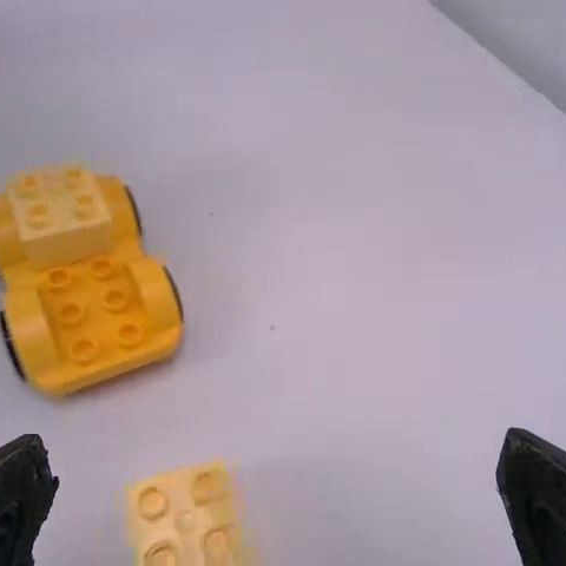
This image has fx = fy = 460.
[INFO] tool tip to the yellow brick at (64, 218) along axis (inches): 4
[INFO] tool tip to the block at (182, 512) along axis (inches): 1
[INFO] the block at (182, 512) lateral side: left
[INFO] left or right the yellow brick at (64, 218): left
